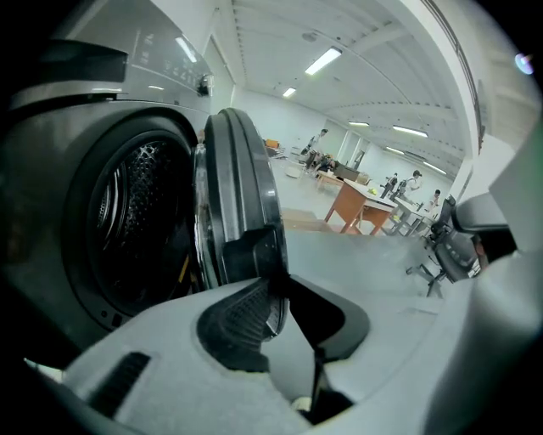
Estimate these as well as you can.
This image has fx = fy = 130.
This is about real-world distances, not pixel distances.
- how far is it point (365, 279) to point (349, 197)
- 0.82m
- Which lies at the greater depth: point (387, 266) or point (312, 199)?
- Point (312, 199)
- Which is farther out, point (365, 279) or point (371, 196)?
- Point (371, 196)
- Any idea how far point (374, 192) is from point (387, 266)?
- 0.80m
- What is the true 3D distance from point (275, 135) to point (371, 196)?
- 5.54m
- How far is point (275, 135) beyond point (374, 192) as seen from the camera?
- 4.07m
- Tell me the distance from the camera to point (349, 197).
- 1.25m
